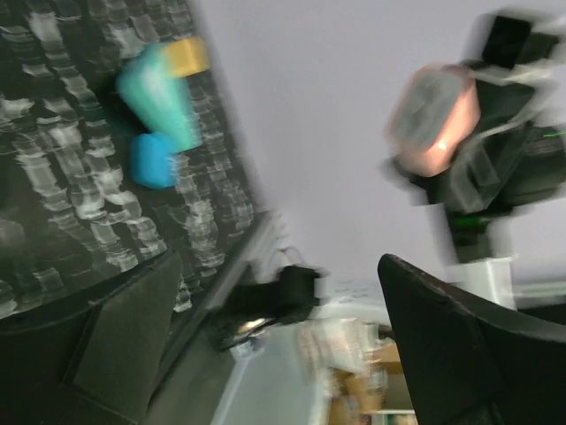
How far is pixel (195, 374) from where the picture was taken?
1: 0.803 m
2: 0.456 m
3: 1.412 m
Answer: 2: 0.456 m
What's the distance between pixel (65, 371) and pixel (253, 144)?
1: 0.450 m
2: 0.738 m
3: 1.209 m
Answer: 2: 0.738 m
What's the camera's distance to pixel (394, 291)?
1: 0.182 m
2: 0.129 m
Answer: 2: 0.129 m
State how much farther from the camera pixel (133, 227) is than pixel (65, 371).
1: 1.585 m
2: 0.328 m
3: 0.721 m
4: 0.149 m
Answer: 2: 0.328 m
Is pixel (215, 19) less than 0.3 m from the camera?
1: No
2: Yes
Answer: 1: No
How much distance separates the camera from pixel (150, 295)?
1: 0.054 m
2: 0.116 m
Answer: 2: 0.116 m
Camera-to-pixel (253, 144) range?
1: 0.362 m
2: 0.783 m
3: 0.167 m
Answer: 2: 0.783 m
